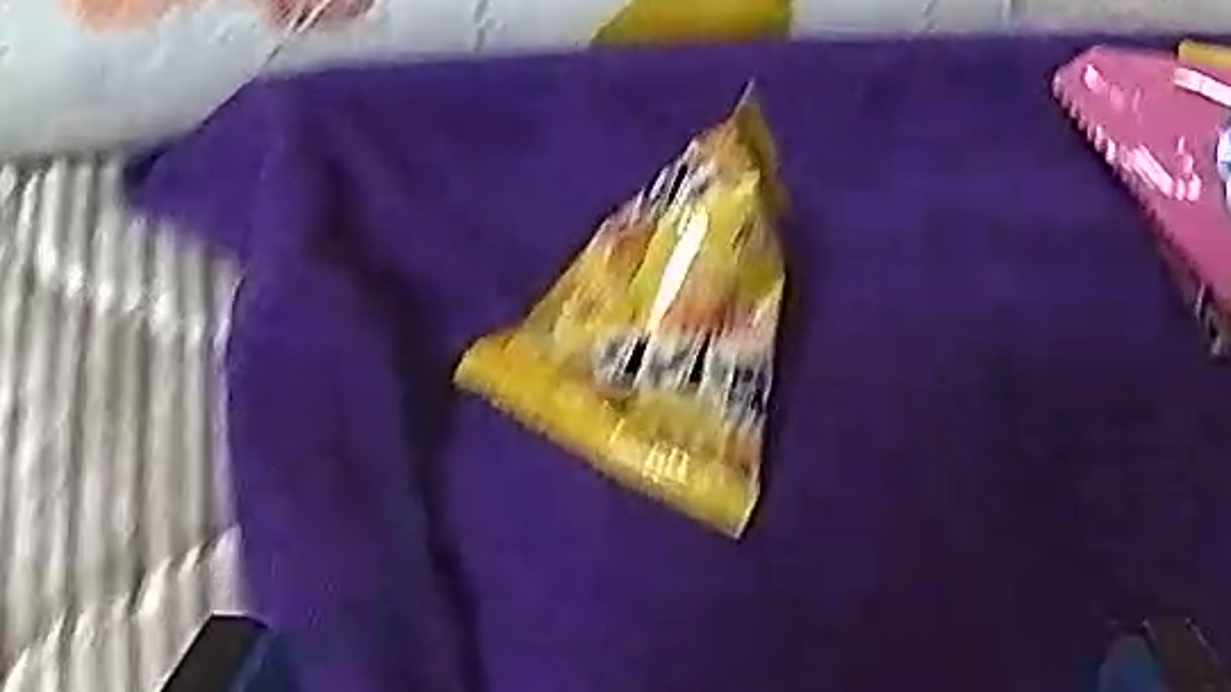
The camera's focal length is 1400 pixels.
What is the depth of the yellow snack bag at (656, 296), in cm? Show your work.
Real size ≈ 5.7 cm
Endpoints: (596, 230), (768, 418)
Apparent size = sqrt((768 - 596)^2 + (418 - 230)^2) = 255 px
Depth = focal length * real size / apparent size = 1400 * 5.7 / 255 = 31.3 cm
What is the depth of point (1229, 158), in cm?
33.4
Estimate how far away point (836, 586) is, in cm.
30.5
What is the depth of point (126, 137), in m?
0.337
